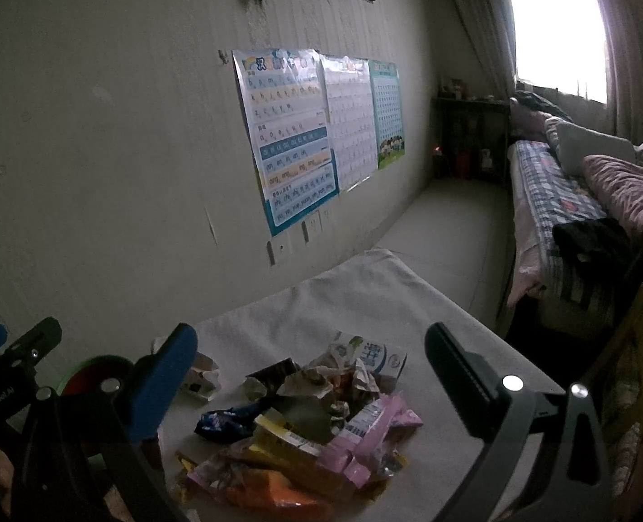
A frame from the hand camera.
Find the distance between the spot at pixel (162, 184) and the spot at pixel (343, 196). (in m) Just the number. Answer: 0.764
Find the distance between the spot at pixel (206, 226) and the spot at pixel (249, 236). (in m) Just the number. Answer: 0.154
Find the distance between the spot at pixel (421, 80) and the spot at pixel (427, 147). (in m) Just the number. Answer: 0.543
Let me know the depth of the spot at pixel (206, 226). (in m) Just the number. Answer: 0.673
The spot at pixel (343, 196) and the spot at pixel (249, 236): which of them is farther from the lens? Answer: spot at pixel (343, 196)
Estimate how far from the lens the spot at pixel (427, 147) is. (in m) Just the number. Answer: 1.960
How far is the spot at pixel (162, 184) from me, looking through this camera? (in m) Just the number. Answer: 0.543
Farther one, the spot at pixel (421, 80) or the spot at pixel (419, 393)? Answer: spot at pixel (421, 80)
